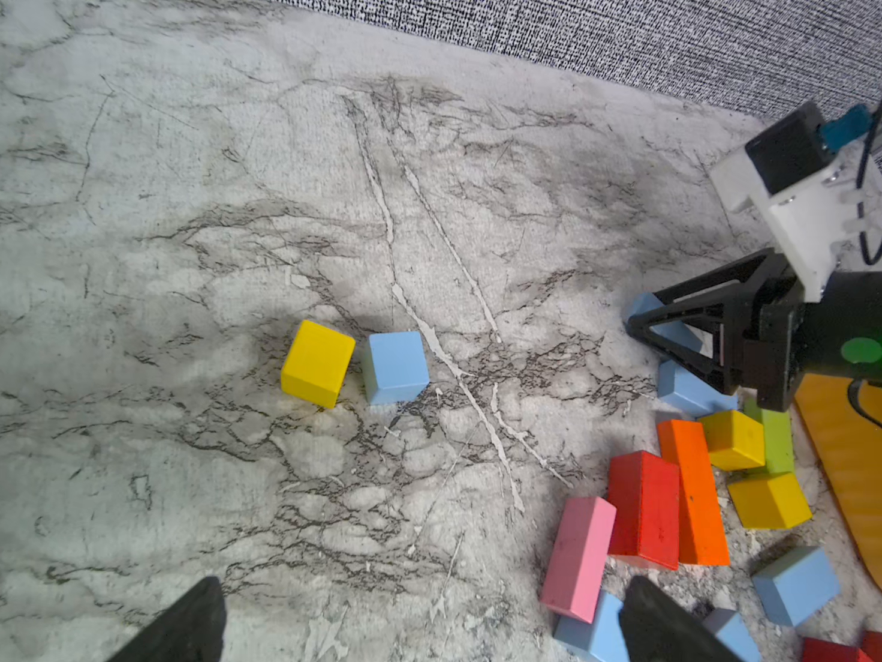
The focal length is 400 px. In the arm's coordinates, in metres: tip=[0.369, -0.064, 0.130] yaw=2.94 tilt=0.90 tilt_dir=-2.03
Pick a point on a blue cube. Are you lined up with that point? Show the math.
Blue cube: pixel (395, 367)
Where the gripper would land if lowered straight down: (341, 567)
Error right in the image ~ 0.016 m
Error up in the image ~ 0.090 m
Image right, in the arm's axes = (cos(yaw), sin(yaw)) = (cos(2.94), sin(2.94)) = (-0.980, 0.200)
Image up, in the arm's axes = (-sin(yaw), cos(yaw)) = (-0.200, -0.980)
Move = error right * image right + error up * image up = 0.016 * (-0.980, 0.200) + 0.090 * (-0.200, -0.980) = (-0.034, -0.085) m
Target = tip + move = (0.369, -0.064) + (-0.034, -0.085) = (0.335, -0.149) m
Length of the move = sqrt((-0.034)**2 + (-0.085)**2) = 0.092 m
Lined up (within 0.02 m)? 0.092 >= 0.02, so no
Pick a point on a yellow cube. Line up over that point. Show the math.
Yellow cube: pixel (317, 364)
Where the gripper would land if lowered straight down: (341, 567)
Error right in the image ~ -0.023 m
Error up in the image ~ 0.087 m
Image right, in the arm's axes = (cos(yaw), sin(yaw)) = (cos(2.94), sin(2.94)) = (-0.980, 0.200)
Image up, in the arm's axes = (-sin(yaw), cos(yaw)) = (-0.200, -0.980)
Move = error right * image right + error up * image up = -0.023 * (-0.980, 0.200) + 0.087 * (-0.200, -0.980) = (0.005, -0.090) m
Target = tip + move = (0.369, -0.064) + (0.005, -0.090) = (0.374, -0.154) m
Length of the move = sqrt(0.005**2 + (-0.090)**2) = 0.090 m
Lined up before moving (within 0.02 m)? 0.090 >= 0.02, so no
